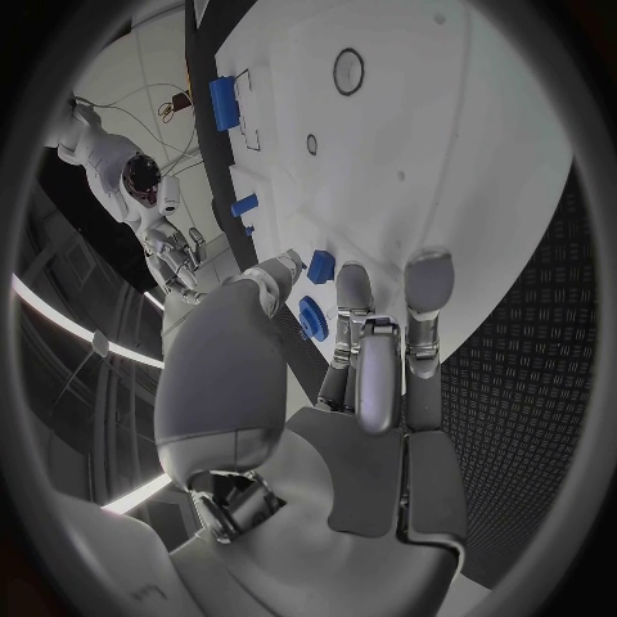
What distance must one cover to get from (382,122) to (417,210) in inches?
1.82

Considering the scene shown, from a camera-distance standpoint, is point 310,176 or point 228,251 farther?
point 228,251

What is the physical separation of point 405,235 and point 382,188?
2.9 centimetres

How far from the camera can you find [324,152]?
11.9 cm

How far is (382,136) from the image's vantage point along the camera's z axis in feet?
0.259

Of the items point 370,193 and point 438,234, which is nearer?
point 438,234

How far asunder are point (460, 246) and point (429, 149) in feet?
0.145

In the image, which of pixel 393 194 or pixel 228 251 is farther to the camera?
pixel 228 251

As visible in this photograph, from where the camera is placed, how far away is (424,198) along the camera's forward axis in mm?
78

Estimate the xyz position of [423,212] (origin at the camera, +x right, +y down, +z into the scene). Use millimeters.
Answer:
(66, -46, 83)

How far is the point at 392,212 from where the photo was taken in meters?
0.100

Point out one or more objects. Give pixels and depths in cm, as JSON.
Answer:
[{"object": "small blue peg", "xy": [319, 266], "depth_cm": 14.7}]

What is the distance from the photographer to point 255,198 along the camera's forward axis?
224 millimetres

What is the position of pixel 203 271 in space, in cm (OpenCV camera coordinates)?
(-145.0, -42.5, 210.7)

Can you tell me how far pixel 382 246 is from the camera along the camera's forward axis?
0.385ft

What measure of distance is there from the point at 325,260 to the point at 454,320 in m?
0.106

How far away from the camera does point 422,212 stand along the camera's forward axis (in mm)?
84

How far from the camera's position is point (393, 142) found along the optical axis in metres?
0.076
